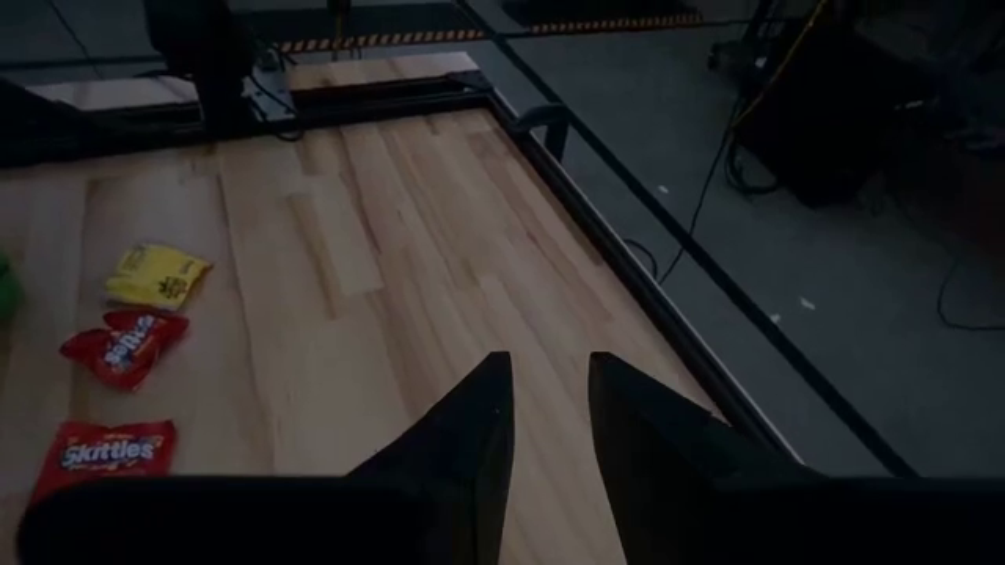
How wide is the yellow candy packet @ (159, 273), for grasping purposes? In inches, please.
2.8 in

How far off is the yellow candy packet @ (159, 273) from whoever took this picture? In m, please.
0.487 m

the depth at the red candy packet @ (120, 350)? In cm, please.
42.7 cm

